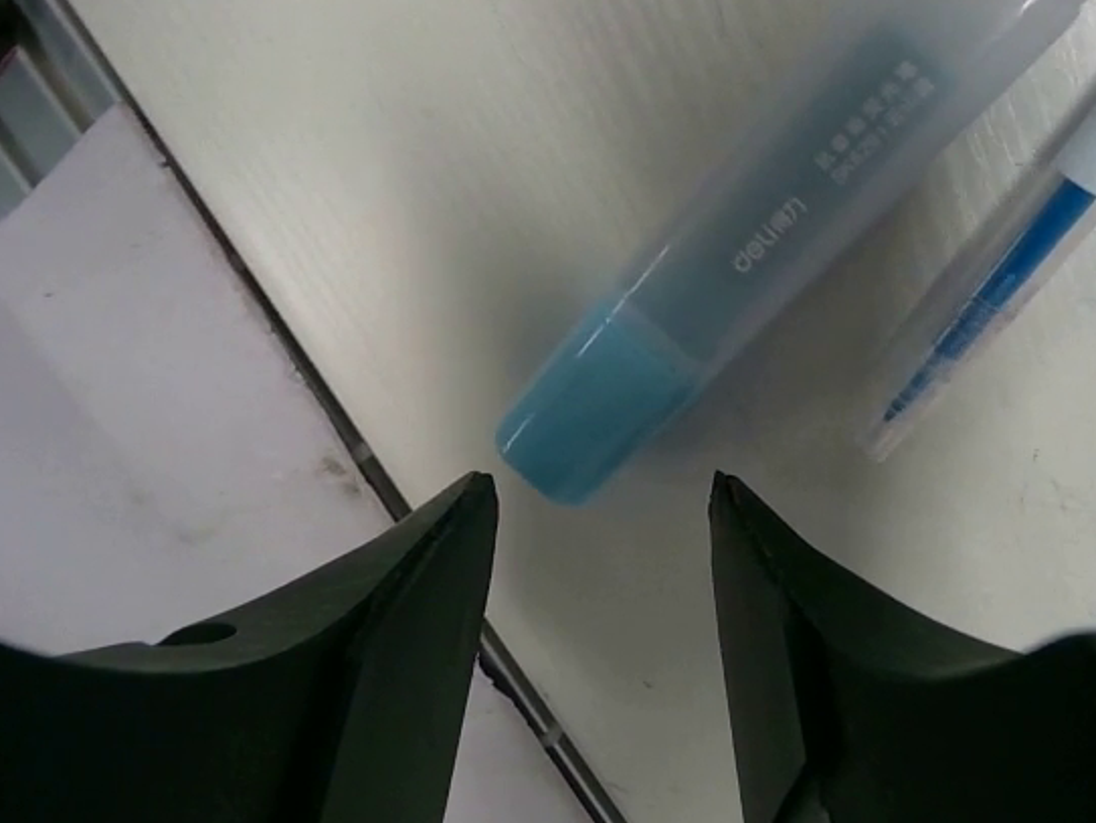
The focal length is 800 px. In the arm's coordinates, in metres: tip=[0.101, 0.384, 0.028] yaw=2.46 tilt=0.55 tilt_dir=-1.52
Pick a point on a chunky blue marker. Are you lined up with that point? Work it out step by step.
Chunky blue marker: pixel (777, 231)
Where the gripper would land: (602, 492)
Error right in the image ≈ 0.027 m
Error up in the image ≈ 0.052 m
Image right, in the arm's axes = (cos(yaw), sin(yaw)) = (cos(2.46), sin(2.46)) = (-0.777, 0.630)
Image up, in the arm's axes = (-sin(yaw), cos(yaw)) = (-0.630, -0.777)
Move = error right × image right + error up × image up = 0.027 × (-0.777, 0.630) + 0.052 × (-0.630, -0.777) = (-0.054, -0.023) m
New position = tip + move = (0.101, 0.384) + (-0.054, -0.023) = (0.047, 0.361) m
Length of the move = √((-0.054)² + (-0.023)²) = 0.059 m
Lined up (within 0.02 m)? 0.059 ≥ 0.02, so no
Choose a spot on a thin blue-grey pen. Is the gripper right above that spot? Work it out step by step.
Thin blue-grey pen: pixel (1082, 193)
Where the gripper would land: (602, 492)
Error right in the image ≈ 0.069 m
Error up in the image ≈ 0.060 m
Image right, in the arm's axes = (cos(yaw), sin(yaw)) = (cos(2.46), sin(2.46)) = (-0.777, 0.630)
Image up, in the arm's axes = (-sin(yaw), cos(yaw)) = (-0.630, -0.777)
Move = error right × image right + error up × image up = 0.069 × (-0.777, 0.630) + 0.060 × (-0.630, -0.777) = (-0.091, -0.003) m
New position = tip + move = (0.101, 0.384) + (-0.091, -0.003) = (0.010, 0.381) m
Length of the move = √((-0.091)² + (-0.003)²) = 0.091 m
Lined up (within 0.02 m)? 0.091 ≥ 0.02, so no
